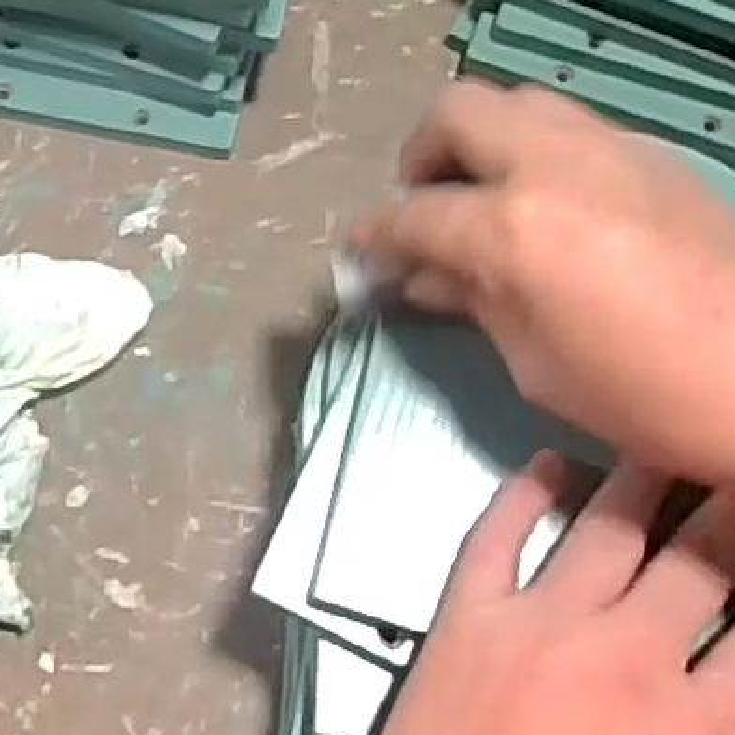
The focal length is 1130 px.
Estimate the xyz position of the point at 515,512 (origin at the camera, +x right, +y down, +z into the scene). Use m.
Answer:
(0.040, 0.039, 0.342)

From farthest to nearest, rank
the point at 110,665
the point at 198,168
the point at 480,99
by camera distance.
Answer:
1. the point at 198,168
2. the point at 110,665
3. the point at 480,99

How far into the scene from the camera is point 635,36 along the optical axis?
1.625ft

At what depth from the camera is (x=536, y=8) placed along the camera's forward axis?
495 millimetres

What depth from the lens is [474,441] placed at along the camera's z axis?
36.1 centimetres

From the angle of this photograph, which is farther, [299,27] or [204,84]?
[299,27]

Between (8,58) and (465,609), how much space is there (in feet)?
1.01

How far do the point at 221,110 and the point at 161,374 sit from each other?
0.395 ft

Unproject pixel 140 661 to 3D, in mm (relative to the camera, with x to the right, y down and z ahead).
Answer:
(-85, 107, 434)

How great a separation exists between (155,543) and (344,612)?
0.413 ft

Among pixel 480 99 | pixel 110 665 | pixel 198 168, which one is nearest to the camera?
pixel 480 99

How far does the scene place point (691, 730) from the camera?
309 millimetres

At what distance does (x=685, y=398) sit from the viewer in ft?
0.91

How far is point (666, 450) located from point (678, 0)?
0.26 meters

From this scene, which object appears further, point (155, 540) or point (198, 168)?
point (198, 168)

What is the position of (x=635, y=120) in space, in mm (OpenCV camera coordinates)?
(116, -110, 510)

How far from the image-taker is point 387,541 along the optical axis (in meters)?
0.35

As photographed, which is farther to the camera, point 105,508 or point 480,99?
point 105,508

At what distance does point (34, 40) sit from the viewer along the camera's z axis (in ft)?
1.55

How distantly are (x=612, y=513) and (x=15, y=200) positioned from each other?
28.4 centimetres

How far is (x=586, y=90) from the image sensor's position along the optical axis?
50.9 centimetres

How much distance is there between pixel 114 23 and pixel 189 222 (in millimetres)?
93

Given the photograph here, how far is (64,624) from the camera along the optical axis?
434 millimetres
